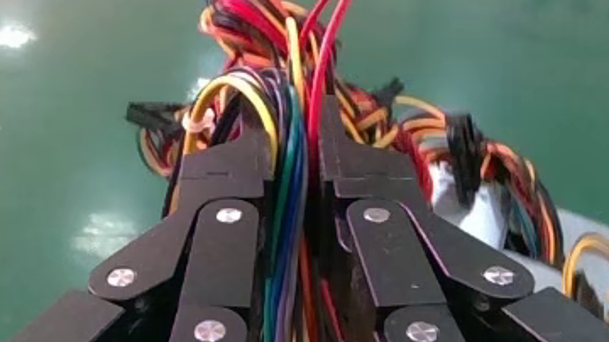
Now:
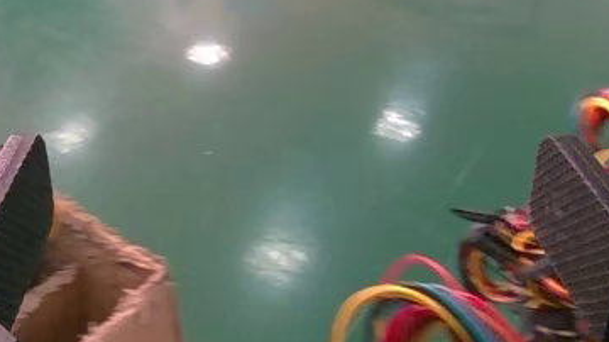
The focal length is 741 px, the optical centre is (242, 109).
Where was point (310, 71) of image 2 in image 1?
[102, 38]
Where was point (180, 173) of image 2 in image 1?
out of view
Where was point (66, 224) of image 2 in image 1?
out of view
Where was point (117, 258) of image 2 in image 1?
out of view
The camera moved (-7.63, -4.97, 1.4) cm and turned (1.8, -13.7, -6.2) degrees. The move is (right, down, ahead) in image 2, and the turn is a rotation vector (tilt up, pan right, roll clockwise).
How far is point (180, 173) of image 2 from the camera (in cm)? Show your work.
Same point in image 1: out of view, so can't triangulate
Estimated depth ≈ 199.3 cm
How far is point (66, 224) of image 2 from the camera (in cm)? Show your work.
Same point in image 1: out of view, so can't triangulate
Estimated depth ≈ 45.2 cm
